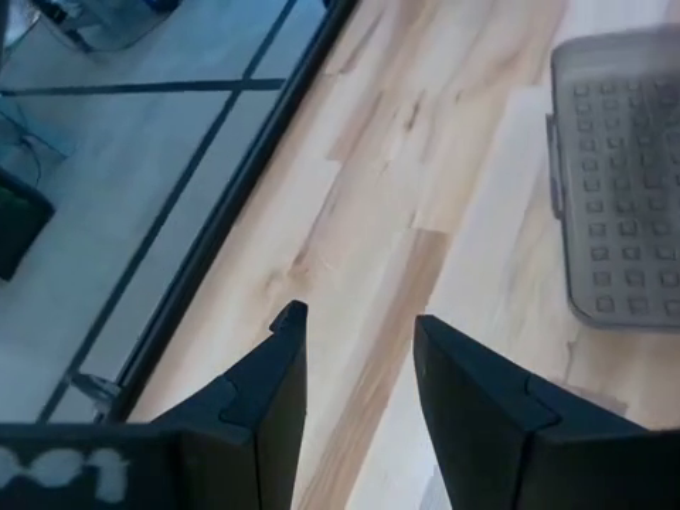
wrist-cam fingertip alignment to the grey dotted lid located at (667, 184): Right 20.0 cm and up 0.4 cm.
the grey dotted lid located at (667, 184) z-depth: 27.8 cm.
